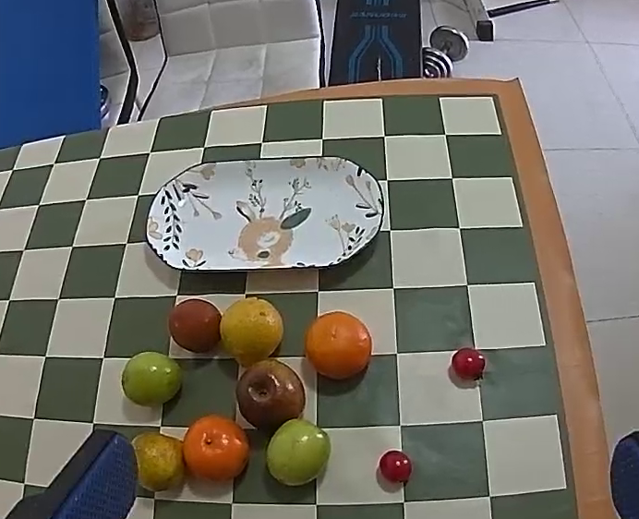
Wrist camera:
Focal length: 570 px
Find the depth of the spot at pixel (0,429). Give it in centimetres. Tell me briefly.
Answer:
About 57.0 centimetres from the camera.
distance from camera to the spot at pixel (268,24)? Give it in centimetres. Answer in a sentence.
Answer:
The spot at pixel (268,24) sits about 133.8 centimetres away.
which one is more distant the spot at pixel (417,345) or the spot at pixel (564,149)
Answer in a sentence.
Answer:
The spot at pixel (564,149) is farther.
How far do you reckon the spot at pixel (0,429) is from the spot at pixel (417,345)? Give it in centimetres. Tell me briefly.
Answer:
Roughly 48.9 centimetres.
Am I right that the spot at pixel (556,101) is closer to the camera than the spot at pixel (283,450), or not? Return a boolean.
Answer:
false
